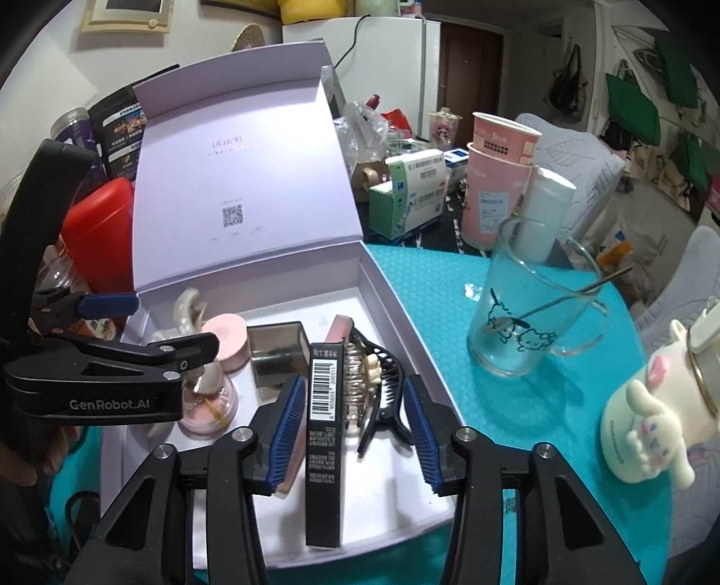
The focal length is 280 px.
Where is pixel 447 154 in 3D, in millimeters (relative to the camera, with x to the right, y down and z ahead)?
(176, -287, 443)

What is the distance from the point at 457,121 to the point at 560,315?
63.5 centimetres

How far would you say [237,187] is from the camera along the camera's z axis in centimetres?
22.3

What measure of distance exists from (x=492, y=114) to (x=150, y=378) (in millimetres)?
4071

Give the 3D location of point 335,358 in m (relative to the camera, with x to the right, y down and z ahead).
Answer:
(-0.010, 0.027, 0.145)

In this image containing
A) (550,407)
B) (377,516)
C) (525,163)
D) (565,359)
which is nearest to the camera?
(377,516)

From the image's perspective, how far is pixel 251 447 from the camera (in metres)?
0.07

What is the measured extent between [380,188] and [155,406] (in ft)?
1.03

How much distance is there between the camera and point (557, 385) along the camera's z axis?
0.639 ft

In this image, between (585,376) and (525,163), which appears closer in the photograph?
(585,376)

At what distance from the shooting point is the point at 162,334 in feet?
0.73

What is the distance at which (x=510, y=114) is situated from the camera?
2.26m

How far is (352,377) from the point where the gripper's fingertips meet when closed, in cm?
4.2

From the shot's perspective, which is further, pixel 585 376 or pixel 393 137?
pixel 393 137

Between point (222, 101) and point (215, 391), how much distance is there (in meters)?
0.30

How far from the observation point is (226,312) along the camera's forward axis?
0.25 metres

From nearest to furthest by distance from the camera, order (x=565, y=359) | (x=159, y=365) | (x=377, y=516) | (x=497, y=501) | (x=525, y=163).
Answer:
(x=497, y=501)
(x=159, y=365)
(x=377, y=516)
(x=565, y=359)
(x=525, y=163)

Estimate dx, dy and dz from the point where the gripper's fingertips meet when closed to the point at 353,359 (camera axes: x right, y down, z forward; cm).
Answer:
(-0.2, -0.3, 4.6)

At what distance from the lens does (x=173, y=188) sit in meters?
0.21

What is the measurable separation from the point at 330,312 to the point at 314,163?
14.5 centimetres

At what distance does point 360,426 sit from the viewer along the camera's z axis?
0.589 ft

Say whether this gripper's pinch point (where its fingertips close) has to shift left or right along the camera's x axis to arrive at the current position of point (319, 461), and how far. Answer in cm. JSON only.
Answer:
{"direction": "left", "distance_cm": 1.9}

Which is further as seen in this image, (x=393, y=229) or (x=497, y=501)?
(x=393, y=229)

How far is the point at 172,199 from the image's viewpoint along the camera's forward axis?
21.1 cm

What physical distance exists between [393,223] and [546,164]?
493 mm

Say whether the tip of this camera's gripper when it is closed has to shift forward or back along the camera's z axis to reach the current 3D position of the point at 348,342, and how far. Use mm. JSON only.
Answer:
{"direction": "forward", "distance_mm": 69}

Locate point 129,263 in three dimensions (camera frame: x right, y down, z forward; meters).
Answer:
(-0.229, -0.045, 0.211)
